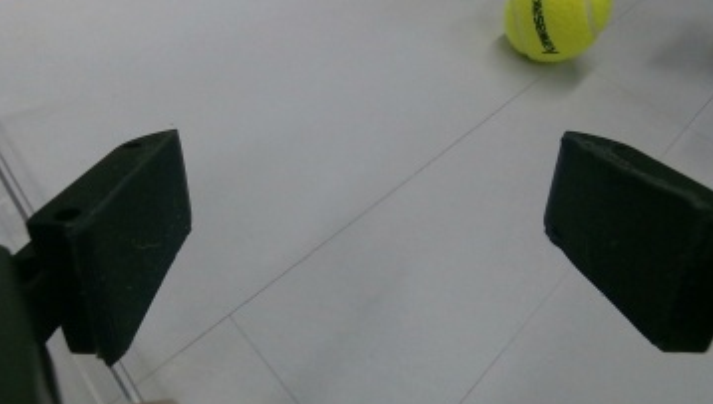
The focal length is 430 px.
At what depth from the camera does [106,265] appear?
0.219 ft

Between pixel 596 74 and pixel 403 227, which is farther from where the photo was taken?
pixel 596 74

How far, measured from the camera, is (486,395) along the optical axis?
182 mm

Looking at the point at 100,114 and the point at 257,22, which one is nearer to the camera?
the point at 100,114

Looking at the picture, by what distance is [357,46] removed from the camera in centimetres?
30.1

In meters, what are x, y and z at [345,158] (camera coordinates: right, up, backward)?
(-0.006, 0.025, -0.242)

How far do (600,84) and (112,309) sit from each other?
1.124 ft

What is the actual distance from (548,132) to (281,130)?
16.8cm

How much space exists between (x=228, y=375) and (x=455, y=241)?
0.403 feet

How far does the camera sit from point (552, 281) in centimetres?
21.7

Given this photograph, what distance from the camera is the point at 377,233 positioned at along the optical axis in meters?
0.22

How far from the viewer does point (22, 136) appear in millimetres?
223

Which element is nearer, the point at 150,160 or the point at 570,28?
the point at 150,160

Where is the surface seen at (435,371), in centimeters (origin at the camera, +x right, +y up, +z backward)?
(3.3, -7.1, -18.3)

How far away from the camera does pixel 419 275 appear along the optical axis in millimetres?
207

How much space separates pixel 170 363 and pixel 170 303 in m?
0.03

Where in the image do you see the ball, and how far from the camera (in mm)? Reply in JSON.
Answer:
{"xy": [556, 8], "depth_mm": 273}

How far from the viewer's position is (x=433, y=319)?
19.6cm
